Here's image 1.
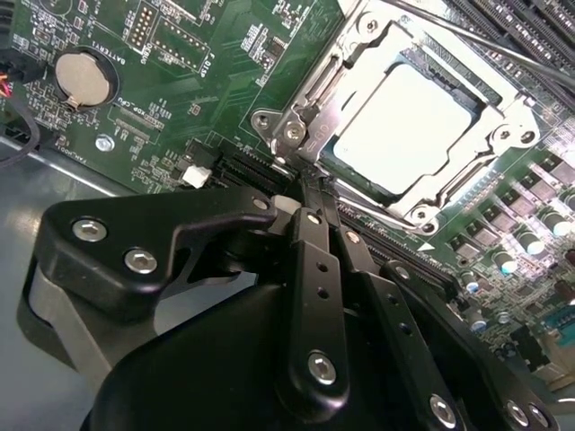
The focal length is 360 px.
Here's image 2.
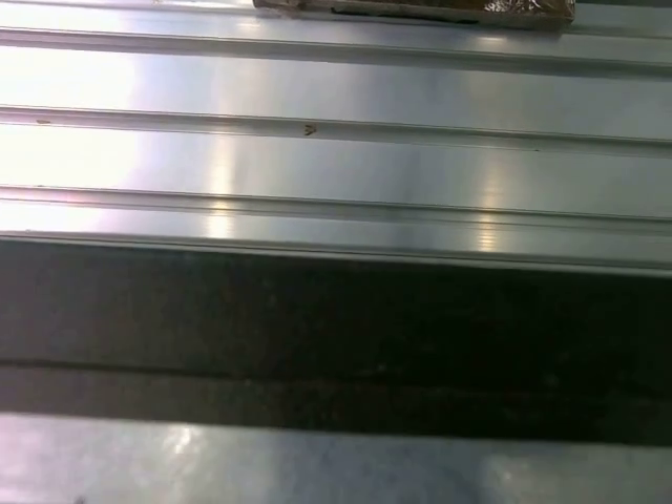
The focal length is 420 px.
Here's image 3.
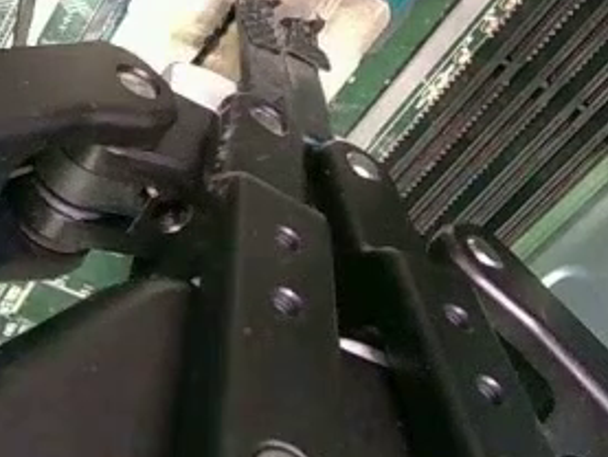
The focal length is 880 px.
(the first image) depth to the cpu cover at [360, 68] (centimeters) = 13
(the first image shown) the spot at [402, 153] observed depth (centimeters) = 14
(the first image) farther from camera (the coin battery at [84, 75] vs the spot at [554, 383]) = spot at [554, 383]
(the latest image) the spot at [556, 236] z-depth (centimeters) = 21
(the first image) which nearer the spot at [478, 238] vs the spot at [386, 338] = spot at [386, 338]
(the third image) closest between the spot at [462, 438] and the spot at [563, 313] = spot at [462, 438]
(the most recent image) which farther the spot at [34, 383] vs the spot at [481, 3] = spot at [481, 3]
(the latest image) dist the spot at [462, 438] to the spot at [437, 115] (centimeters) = 11
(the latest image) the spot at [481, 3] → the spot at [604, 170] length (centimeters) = 5
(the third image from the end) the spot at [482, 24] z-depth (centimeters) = 12
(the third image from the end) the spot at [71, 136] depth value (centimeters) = 15
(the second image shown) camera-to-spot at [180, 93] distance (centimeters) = 21
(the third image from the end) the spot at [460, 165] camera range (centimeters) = 15
